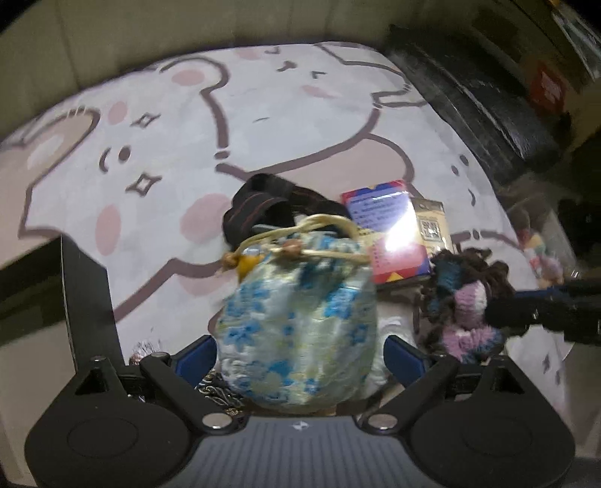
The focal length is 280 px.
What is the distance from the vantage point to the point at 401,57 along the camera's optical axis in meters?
0.375

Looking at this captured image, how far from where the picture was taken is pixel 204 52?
1.008 feet

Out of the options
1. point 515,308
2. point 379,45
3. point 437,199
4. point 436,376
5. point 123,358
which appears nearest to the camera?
point 436,376

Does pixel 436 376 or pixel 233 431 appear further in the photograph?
pixel 436 376

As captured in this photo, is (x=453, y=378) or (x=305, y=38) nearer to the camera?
(x=453, y=378)

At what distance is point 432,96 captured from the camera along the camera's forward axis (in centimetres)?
36.3

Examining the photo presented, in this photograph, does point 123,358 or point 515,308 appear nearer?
point 515,308

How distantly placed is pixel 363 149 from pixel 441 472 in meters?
0.309

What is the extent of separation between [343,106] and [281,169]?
0.148 meters

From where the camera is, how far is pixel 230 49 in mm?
318

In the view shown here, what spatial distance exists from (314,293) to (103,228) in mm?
206

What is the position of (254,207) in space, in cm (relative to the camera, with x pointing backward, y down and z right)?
(-18.0, -4.2, -3.0)

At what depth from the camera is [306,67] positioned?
332 millimetres

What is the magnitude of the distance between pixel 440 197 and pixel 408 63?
11.78 inches

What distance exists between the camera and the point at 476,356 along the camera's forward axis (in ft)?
0.531

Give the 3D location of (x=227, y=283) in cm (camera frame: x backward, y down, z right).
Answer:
(-20.9, 0.9, -5.6)

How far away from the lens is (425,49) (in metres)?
0.332

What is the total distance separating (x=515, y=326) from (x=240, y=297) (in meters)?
0.173

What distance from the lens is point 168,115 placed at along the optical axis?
25.6 cm

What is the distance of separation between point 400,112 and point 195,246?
0.334 metres

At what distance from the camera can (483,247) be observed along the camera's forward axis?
0.922 feet

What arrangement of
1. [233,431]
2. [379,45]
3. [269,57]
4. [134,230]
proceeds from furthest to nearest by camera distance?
[379,45] → [269,57] → [134,230] → [233,431]

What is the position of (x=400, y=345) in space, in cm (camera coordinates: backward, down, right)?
(-11.3, 3.2, 4.4)
